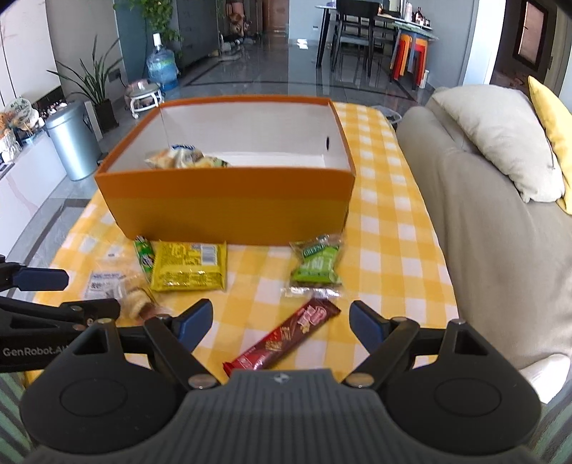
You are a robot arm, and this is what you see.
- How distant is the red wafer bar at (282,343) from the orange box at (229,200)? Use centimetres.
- 15.2 centimetres
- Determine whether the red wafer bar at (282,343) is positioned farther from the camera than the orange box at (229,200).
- Nope
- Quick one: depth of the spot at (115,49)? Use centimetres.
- 149.6 centimetres
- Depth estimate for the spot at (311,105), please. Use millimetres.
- 388 millimetres
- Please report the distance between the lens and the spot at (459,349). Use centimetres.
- 7.3 centimetres
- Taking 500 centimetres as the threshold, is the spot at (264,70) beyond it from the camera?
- Nope
